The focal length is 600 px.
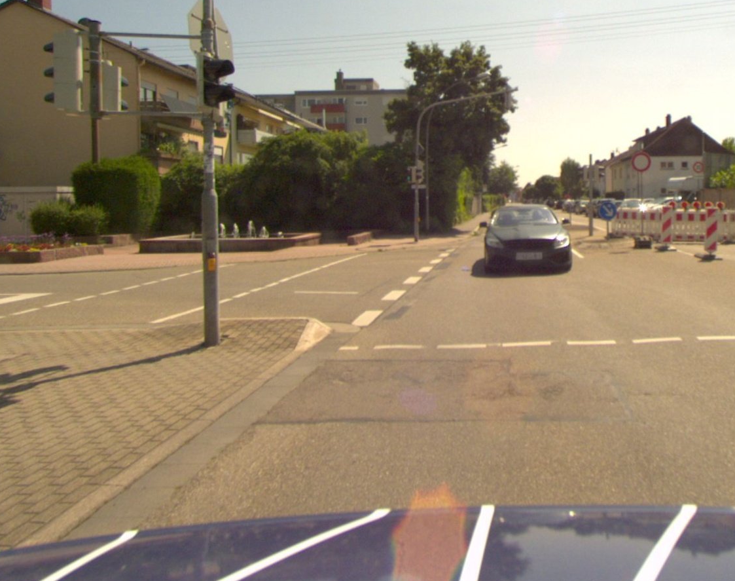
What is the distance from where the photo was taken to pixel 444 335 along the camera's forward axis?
7.66 m

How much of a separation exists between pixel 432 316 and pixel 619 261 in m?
7.67

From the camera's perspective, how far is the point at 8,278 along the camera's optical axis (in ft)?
57.2

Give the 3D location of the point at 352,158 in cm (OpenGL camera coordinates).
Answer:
(-55, 661, -2990)

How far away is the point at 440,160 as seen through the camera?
29050mm

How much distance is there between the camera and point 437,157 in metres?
28.9

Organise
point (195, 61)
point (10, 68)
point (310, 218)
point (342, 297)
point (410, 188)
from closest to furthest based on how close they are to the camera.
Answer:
point (195, 61)
point (342, 297)
point (410, 188)
point (310, 218)
point (10, 68)

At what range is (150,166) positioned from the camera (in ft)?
97.8

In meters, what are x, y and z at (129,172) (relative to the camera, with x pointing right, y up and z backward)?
(-10.18, 5.39, -28.75)

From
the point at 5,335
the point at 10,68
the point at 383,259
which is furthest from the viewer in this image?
the point at 10,68

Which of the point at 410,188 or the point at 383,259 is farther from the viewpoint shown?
the point at 410,188

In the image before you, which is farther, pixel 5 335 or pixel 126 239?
pixel 126 239

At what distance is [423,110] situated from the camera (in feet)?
94.8

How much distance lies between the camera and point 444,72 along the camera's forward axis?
3086 centimetres

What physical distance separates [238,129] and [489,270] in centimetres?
3607

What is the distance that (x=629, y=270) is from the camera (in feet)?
40.9

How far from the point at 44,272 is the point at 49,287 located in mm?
3269

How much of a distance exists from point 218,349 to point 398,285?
5.68 metres

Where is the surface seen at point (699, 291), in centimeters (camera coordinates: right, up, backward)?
(563, -9, -928)

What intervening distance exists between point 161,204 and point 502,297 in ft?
77.6

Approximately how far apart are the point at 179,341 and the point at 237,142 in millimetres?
40064

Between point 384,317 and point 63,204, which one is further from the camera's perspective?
point 63,204

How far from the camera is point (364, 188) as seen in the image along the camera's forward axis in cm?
2976
